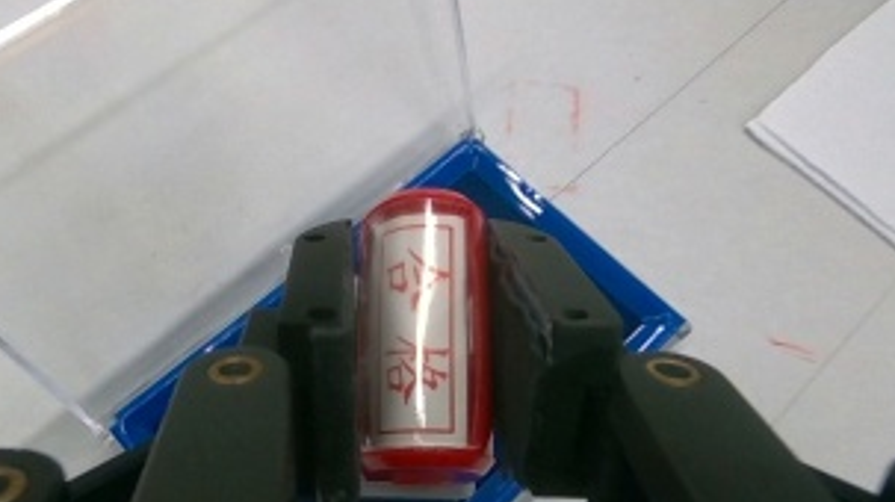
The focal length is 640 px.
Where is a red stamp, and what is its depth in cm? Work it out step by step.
Location: (426, 338)
Edge pixels: (425, 190), (425, 485)
Size in pixels = 485 − 190 = 295 px
Actual size ≈ 4.9 cm
Depth = focal length × actual size ÷ size in pixels = 640 × 4.9 ÷ 295 = 10.6 cm
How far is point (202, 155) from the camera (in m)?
0.21
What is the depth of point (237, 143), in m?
0.21
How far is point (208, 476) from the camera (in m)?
0.06
